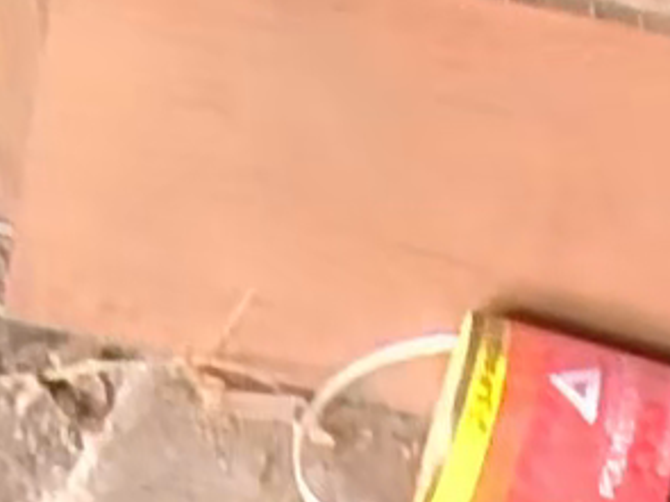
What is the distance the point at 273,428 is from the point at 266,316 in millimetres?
75

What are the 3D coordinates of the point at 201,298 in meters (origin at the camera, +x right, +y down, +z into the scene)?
(-0.090, 0.032, 1.065)

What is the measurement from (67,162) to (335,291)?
0.652 ft

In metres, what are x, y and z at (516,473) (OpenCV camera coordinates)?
(0.104, 0.128, 0.925)

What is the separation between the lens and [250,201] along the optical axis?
1.05 m

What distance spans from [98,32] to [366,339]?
273 millimetres

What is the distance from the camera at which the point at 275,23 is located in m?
1.01

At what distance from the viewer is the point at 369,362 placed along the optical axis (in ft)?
3.52

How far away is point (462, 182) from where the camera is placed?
1.05 m

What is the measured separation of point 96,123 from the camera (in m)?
1.03

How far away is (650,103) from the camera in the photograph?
1038 millimetres

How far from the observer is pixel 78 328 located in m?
1.08

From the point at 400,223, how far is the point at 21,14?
292 millimetres

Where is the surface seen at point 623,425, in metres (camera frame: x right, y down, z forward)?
(0.166, 0.102, 0.938)

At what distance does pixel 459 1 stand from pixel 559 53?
0.238ft

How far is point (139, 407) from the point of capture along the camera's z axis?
1.06 metres

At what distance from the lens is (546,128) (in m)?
1.04
